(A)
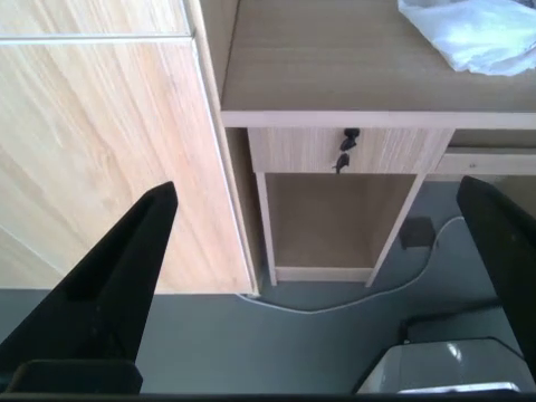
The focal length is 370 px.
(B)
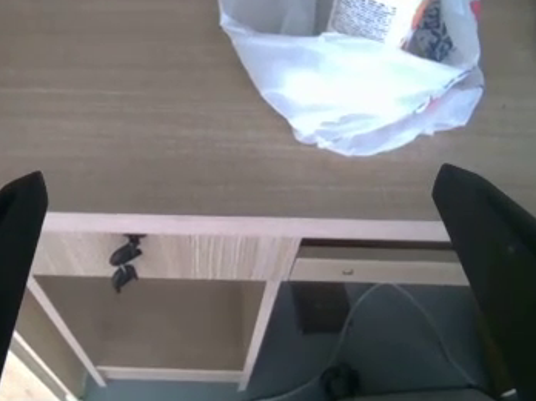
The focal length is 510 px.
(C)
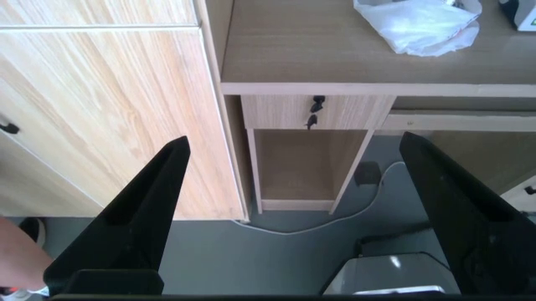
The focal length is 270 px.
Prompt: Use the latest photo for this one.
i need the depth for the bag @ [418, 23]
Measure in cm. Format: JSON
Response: {"estimate_cm": 47.2}

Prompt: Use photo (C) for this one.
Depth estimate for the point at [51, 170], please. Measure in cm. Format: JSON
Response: {"estimate_cm": 71.0}

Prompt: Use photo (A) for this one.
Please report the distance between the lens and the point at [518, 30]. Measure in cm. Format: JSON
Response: {"estimate_cm": 46.3}

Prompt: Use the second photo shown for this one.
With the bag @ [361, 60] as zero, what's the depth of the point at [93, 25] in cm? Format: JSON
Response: {"estimate_cm": 11.1}

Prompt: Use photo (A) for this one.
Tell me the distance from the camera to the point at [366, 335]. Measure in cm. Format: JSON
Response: {"estimate_cm": 102.1}

